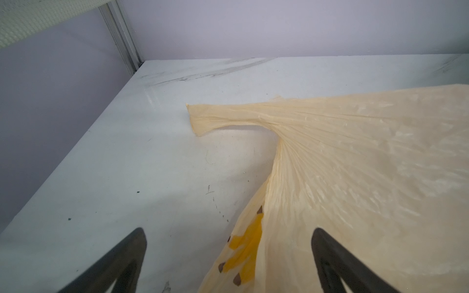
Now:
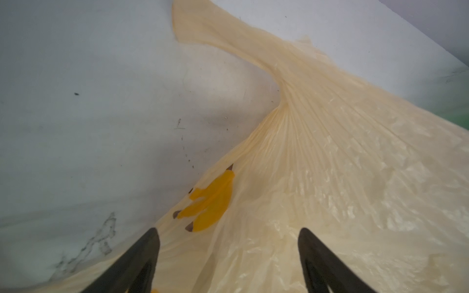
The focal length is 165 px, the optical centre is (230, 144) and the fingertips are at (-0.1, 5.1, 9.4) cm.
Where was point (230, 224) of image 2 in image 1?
[275, 265]
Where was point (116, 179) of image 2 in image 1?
[167, 248]
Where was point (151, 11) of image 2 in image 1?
[178, 127]
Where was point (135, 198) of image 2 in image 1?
[184, 263]
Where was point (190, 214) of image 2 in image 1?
[235, 265]
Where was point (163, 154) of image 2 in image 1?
[201, 215]
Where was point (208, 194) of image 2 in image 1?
[247, 241]
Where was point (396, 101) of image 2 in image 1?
[350, 96]
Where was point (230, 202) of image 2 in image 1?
[263, 238]
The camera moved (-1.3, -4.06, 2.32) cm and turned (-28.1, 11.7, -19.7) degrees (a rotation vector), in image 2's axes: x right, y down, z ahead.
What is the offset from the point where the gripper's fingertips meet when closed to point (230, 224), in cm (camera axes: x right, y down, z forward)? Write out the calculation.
Same point in image 1: (275, 265)
Lens distortion: small
Without the rotation = (275, 265) rotated by (28.1, -11.7, 19.7) degrees = (213, 169)
Disparity in y = 169 - 224 = -55 px
Pixels from centre = 169 - 144 = 25 px
Depth = (focal length × move down - pixels from centre × move ahead) / disparity = (165 × (-4.06) - 25 × 2.32) / (-55) = (-669.9 - 58) / (-55) = -727.9 / (-55) = 13.2 cm
Right of the camera ≈ 0.0 cm
Down from the camera ≈ 6.0 cm
From the fingertips = (right, down, depth) - fingertips = (0.0, 6.0, 13.2) - (-0.1, 5.1, 9.4) = (0.1, 0.9, 3.8) cm
Is that point where the fingertips would close? no
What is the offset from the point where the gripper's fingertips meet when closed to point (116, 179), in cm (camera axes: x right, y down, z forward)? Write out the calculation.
Same point in image 1: (167, 248)
Lens distortion: small, but non-square pixels can throw off triangulation
Depth ≈ 12.5 cm
Right of the camera ≈ -8.6 cm
Down from the camera ≈ 2.5 cm
From the fingertips = (right, down, depth) - fingertips = (-8.6, 2.5, 12.5) - (-0.1, 5.1, 9.4) = (-8.5, -2.6, 3.1) cm
Is that point where the fingertips would close? no
